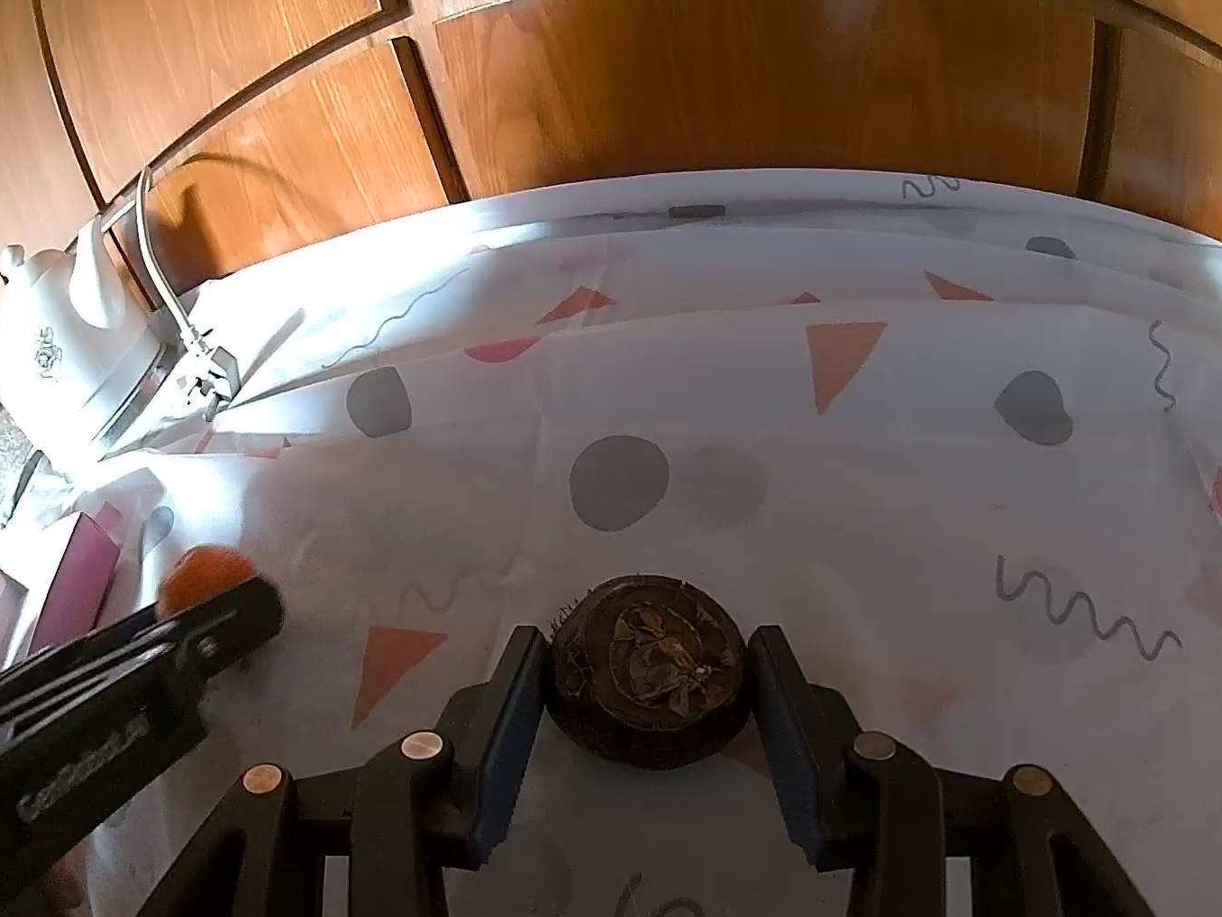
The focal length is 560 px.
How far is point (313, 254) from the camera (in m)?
0.285
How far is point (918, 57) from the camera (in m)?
0.189
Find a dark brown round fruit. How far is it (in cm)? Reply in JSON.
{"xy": [645, 670], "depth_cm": 10.3}
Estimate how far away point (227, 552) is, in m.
0.134
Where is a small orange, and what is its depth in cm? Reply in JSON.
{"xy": [209, 568], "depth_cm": 13.0}
